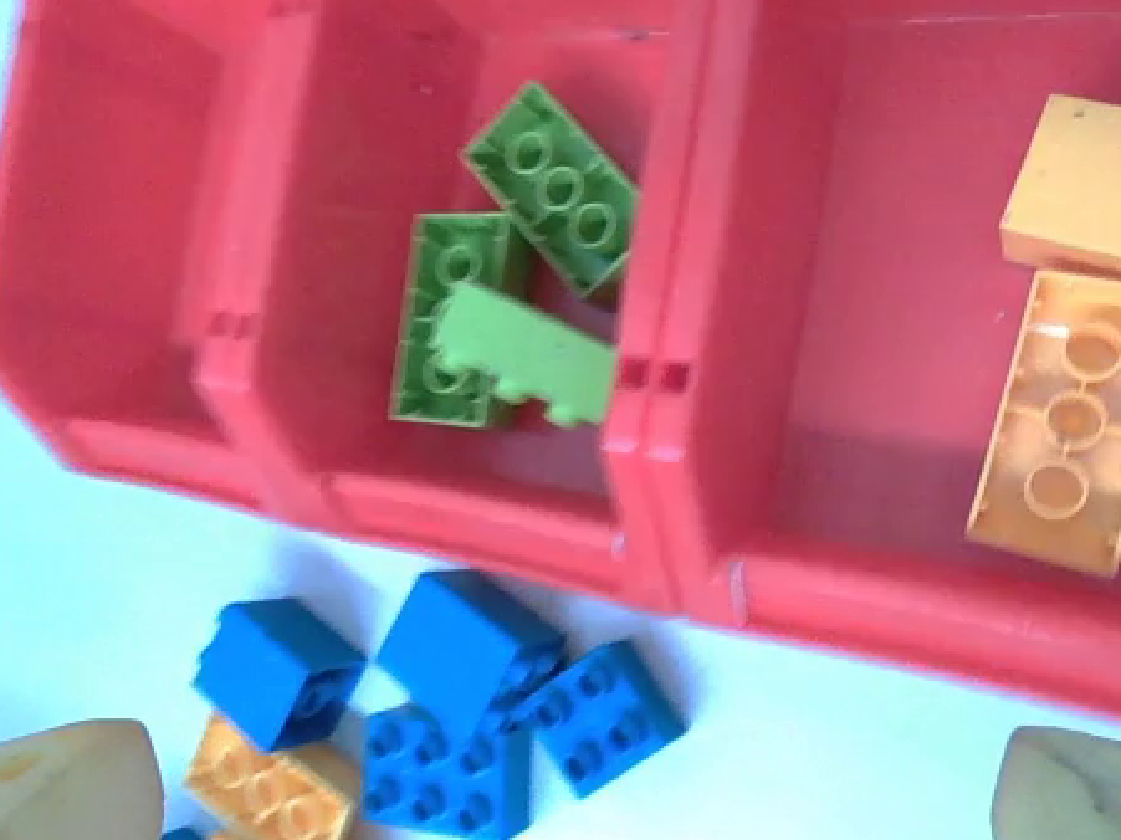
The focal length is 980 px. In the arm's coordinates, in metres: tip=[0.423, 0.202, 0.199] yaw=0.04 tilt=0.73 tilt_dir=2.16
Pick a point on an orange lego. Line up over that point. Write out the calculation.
Orange lego: pixel (1097, 346)
Where the gripper would land: (846, 646)
Error right in the picture ~ 0.056 m
Error up in the picture ~ 0.070 m
Picture right, in the arm's axes = (cos(yaw), sin(yaw)) = (cos(0.04), sin(0.04)) = (0.999, 0.040)
Picture up, in the arm's axes = (-sin(yaw), cos(yaw)) = (-0.040, 0.999)
Move = error right * picture right + error up * picture up = 0.056 * (0.999, 0.040) + 0.070 * (-0.040, 0.999) = (0.053, 0.072) m
New position = tip + move = (0.423, 0.202) + (0.053, 0.072) = (0.476, 0.274) m
Distance to move = sqrt(0.053**2 + 0.072**2) = 0.089 m
Lined up to begin with (within 0.02 m)? 0.089 >= 0.02, so no
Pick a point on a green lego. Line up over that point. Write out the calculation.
Green lego: pixel (565, 197)
Where the gripper would land: (846, 646)
Error right in the picture ~ -0.080 m
Error up in the picture ~ 0.126 m
Picture right, in the arm's axes = (cos(yaw), sin(yaw)) = (cos(0.04), sin(0.04)) = (0.999, 0.040)
Picture up, in the arm's axes = (-sin(yaw), cos(yaw)) = (-0.040, 0.999)
Move = error right * picture right + error up * picture up = -0.080 * (0.999, 0.040) + 0.126 * (-0.040, 0.999) = (-0.085, 0.123) m
New position = tip + move = (0.423, 0.202) + (-0.085, 0.123) = (0.338, 0.325) m
Distance to move = sqrt((-0.085)**2 + 0.123**2) = 0.150 m
Lined up to begin with (within 0.02 m)? 0.150 >= 0.02, so no
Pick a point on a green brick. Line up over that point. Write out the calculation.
Green brick: pixel (456, 249)
Where the gripper would land: (846, 646)
Error right in the picture ~ -0.114 m
Error up in the picture ~ 0.113 m
Picture right, in the arm's axes = (cos(yaw), sin(yaw)) = (cos(0.04), sin(0.04)) = (0.999, 0.040)
Picture up, in the arm's axes = (-sin(yaw), cos(yaw)) = (-0.040, 0.999)
Move = error right * picture right + error up * picture up = -0.114 * (0.999, 0.040) + 0.113 * (-0.040, 0.999) = (-0.118, 0.108) m
New position = tip + move = (0.423, 0.202) + (-0.118, 0.108) = (0.305, 0.310) m
Distance to move = sqrt((-0.118)**2 + 0.108**2) = 0.160 m
Lined up to begin with (within 0.02 m)? 0.160 >= 0.02, so no
